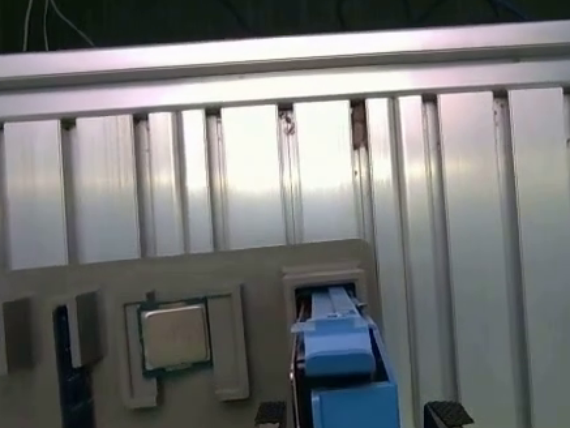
Measure the width of the small square silver processor chip from the image. [cm] Reply in plain English. Best guess: 3.2 cm.
the depth at the small square silver processor chip? [cm] Reply in plain English. I'd estimate 26.4 cm.
